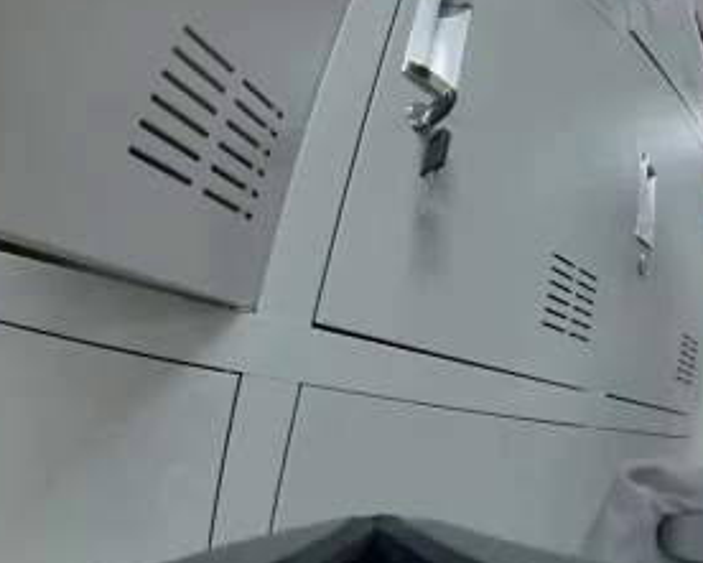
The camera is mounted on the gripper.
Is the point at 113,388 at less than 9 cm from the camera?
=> No.
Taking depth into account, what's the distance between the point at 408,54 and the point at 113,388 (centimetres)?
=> I get 25.2 cm.
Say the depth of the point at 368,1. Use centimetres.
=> 22.3 cm or so.
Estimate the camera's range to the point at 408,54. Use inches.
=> Roughly 9.1 in.
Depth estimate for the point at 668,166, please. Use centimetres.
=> Approximately 39.0 cm.
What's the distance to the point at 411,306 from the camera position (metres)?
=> The point at 411,306 sits about 0.221 m away.
